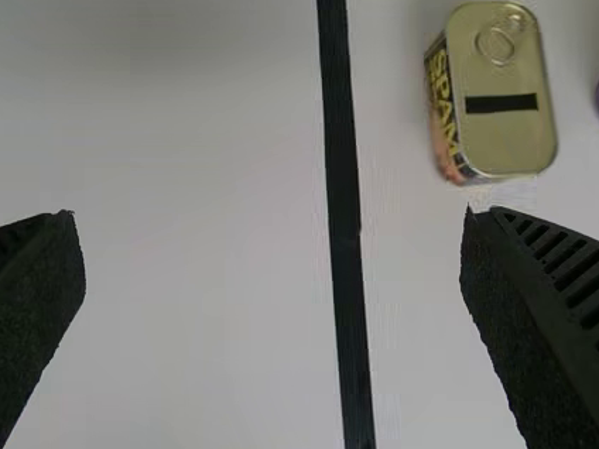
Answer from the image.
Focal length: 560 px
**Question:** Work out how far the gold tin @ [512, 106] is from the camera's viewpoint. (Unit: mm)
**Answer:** 302 mm.

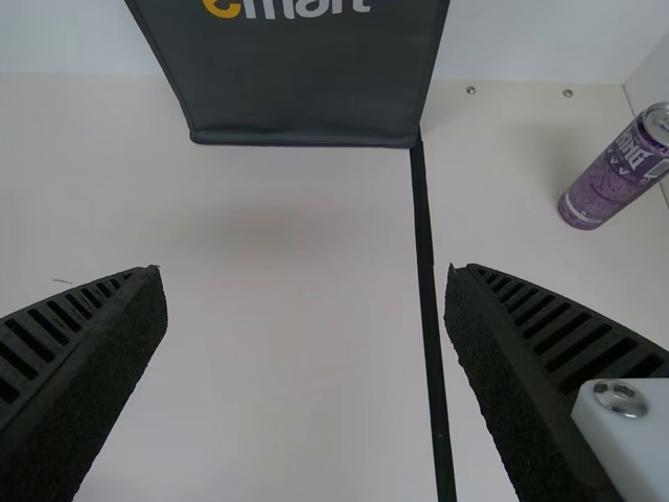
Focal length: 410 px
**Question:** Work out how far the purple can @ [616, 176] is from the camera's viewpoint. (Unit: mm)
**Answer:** 410 mm.

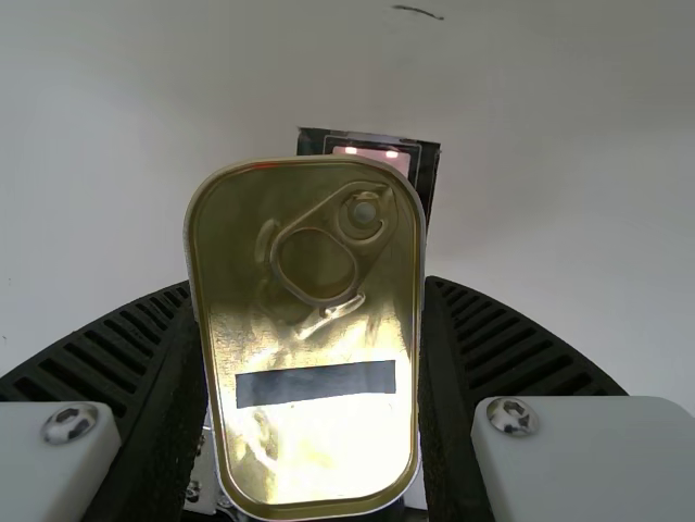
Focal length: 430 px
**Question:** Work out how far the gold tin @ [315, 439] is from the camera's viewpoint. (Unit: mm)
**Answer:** 107 mm.

